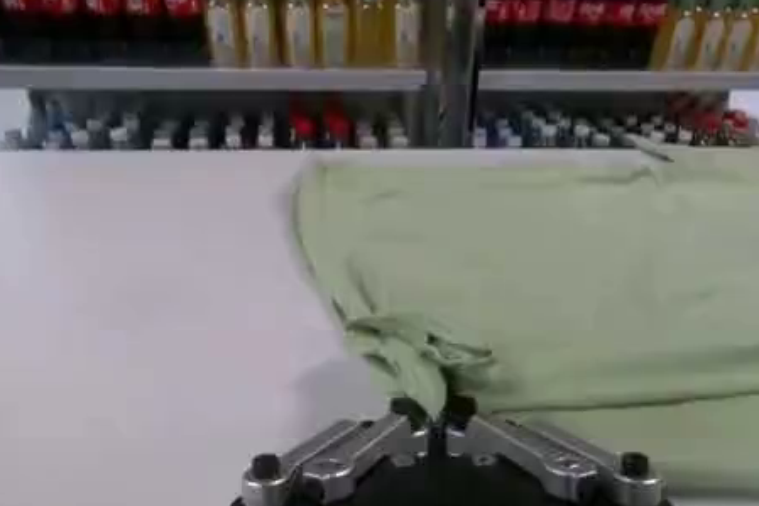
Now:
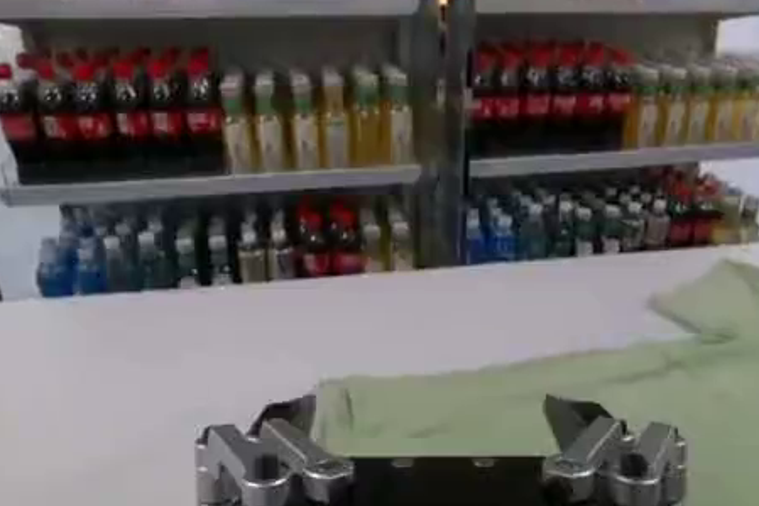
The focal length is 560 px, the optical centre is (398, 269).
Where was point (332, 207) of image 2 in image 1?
[326, 116]
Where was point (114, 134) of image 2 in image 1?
[80, 9]
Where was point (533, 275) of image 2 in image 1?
[545, 164]
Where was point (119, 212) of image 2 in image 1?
[93, 109]
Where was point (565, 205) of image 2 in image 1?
[581, 130]
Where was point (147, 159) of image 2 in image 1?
[120, 44]
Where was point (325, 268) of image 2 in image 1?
hidden
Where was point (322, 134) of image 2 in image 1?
[317, 28]
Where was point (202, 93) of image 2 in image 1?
out of view
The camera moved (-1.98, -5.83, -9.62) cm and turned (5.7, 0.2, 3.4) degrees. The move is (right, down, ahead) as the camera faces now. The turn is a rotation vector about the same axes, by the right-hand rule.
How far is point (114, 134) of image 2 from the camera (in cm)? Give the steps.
In image 1: (80, 9)
Lens distortion: small
Corrected for the turn = (80, 9) rotated by (-5.7, -0.2, -3.4) degrees = (77, 92)
Shift in y = 92 - 134 = -42 px
Pixels from centre = 92 - 269 = -177 px
Depth = (focal length * move down - pixels from centre * move ahead) / shift = (560 * (-5.83) - (-177) * (-9.62)) / (-42) = (-3264.8 - 1702.74) / (-42) = -4967.54 / (-42) = 118.3 cm
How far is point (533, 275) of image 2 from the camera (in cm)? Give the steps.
In image 1: (545, 164)
Lens distortion: small
Corrected for the turn = (545, 164) rotated by (-5.7, -0.2, -3.4) degrees = (536, 213)
Shift in y = 213 - 275 = -62 px
Pixels from centre = 213 - 269 = -56 px
Depth = (focal length * move down - pixels from centre * move ahead) / shift = (560 * (-5.83) - (-56) * (-9.62)) / (-62) = (-3264.8 - 538.72) / (-62) = -3803.52 / (-62) = 61.3 cm
